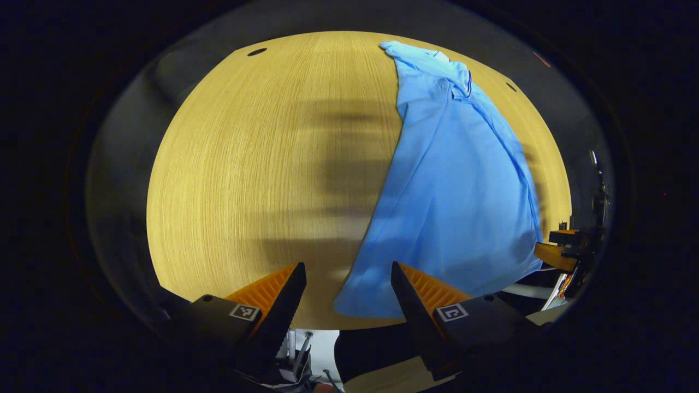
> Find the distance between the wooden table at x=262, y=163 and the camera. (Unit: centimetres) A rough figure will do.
18
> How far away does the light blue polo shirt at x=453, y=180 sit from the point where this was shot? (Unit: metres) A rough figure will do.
0.19
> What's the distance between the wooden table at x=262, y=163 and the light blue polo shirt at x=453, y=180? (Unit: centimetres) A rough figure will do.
24
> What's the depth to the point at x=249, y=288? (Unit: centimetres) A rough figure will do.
9
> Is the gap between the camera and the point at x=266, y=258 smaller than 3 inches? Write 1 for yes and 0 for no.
0
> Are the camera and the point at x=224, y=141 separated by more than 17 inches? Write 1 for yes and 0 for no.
0
